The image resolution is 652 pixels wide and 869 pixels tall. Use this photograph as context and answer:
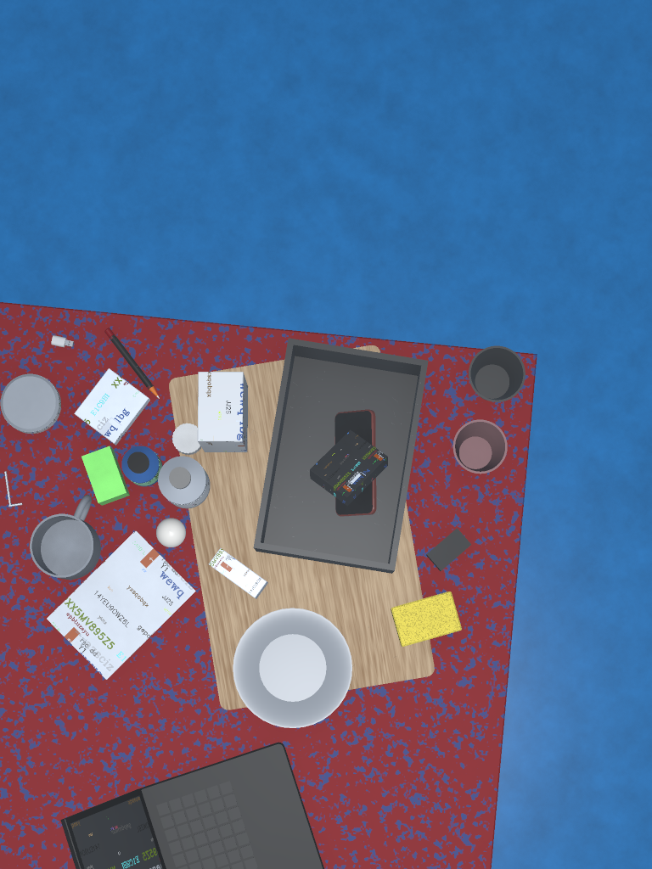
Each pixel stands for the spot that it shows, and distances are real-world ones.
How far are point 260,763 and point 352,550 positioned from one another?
13.14 inches

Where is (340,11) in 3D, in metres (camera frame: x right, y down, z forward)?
(0.029, -0.821, 4.099)

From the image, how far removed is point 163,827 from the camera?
3.023m

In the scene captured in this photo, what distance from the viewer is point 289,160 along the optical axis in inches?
160.24

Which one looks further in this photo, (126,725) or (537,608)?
(537,608)

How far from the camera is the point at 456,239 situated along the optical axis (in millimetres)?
4054

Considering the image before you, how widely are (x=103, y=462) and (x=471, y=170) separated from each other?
1.313 m

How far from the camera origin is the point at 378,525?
3.074 m

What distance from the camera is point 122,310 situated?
159.17 inches

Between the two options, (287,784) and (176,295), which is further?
(176,295)

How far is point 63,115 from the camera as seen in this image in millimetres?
4080

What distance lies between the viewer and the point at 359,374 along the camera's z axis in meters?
3.095

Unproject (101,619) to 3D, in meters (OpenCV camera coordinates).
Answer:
(-0.325, 0.267, 3.055)

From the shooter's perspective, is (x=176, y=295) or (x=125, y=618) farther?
(x=176, y=295)

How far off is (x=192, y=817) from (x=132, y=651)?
25.3 centimetres

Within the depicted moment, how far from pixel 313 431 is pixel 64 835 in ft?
2.244

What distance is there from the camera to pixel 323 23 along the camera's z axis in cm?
409.6
